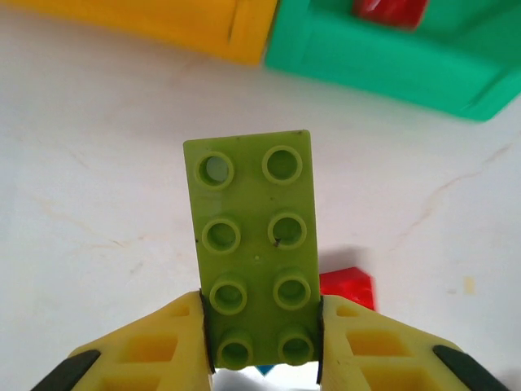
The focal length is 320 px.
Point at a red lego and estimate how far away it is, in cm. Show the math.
Pixel: (404, 14)
Endpoints: (355, 14), (422, 14)
Size in pixels = 422 - 355 = 67 px
Real size ≈ 3.3 cm
Depth = focal length · real size / size in pixels = 320 · 3.3 / 67 = 15.8 cm
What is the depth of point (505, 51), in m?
0.15
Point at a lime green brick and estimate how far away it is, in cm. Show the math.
Pixel: (252, 199)
Endpoints: (246, 136), (266, 363)
Size in pixels = √((266 - 246)² + (363 - 136)²) = 228 px
Real size ≈ 6.1 cm
Depth = focal length · real size / size in pixels = 320 · 6.1 / 228 = 8.6 cm
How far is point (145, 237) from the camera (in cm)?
17.6
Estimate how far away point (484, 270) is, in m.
0.21
